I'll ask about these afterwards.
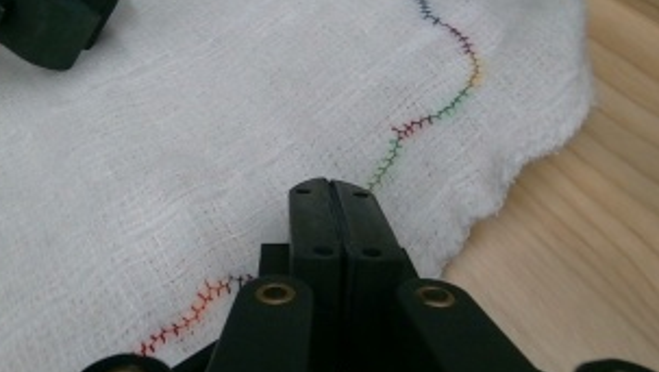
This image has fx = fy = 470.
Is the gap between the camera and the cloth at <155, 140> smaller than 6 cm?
no
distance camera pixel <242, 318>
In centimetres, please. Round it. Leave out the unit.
6
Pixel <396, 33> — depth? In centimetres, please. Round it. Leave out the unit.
14
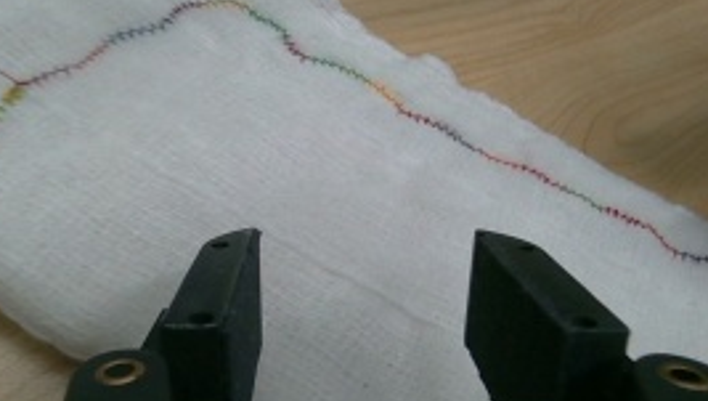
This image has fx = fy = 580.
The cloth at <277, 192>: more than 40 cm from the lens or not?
no
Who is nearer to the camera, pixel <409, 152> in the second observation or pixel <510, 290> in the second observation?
pixel <510, 290> in the second observation
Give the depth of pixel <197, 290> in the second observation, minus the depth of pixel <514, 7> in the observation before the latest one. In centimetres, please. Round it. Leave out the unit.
-6
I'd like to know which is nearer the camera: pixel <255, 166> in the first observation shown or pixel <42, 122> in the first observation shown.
pixel <255, 166> in the first observation shown
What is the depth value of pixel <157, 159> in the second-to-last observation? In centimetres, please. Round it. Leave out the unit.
11
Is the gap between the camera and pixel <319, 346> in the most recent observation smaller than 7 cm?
no
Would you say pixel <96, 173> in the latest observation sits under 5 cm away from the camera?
no
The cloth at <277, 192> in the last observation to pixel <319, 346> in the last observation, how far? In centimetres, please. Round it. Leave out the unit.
5
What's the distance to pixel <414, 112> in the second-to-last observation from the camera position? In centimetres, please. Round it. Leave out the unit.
12
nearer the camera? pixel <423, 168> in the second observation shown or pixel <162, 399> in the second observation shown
pixel <162, 399> in the second observation shown
